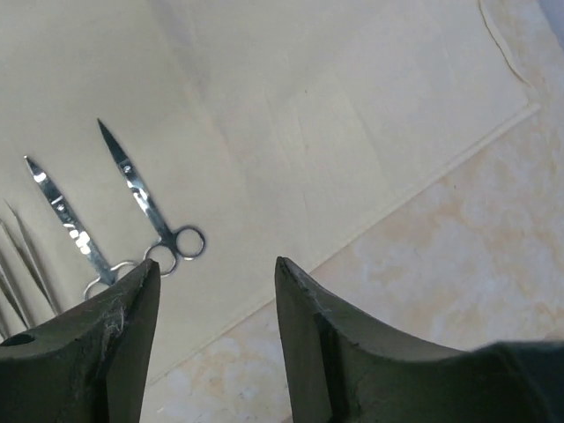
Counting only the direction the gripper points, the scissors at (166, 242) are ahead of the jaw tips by 10.3 centimeters.
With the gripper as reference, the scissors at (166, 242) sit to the left.
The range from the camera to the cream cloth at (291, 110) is 33.9 centimeters.
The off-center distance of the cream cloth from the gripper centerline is 6.1 centimeters right.
